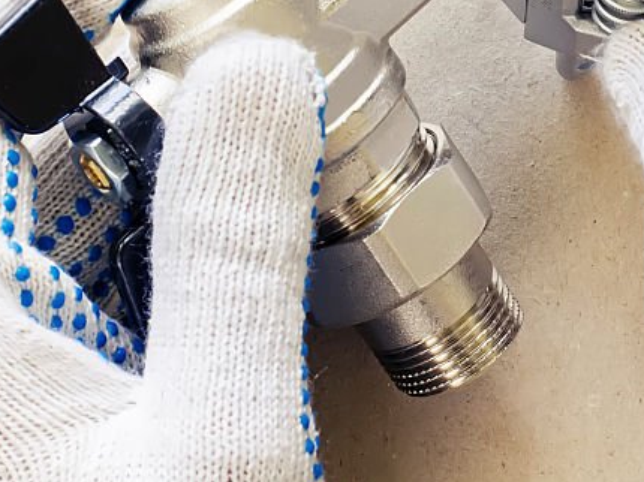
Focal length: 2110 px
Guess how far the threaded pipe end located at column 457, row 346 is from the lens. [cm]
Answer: 37.4 centimeters
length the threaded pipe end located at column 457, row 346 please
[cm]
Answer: 2.6 centimeters
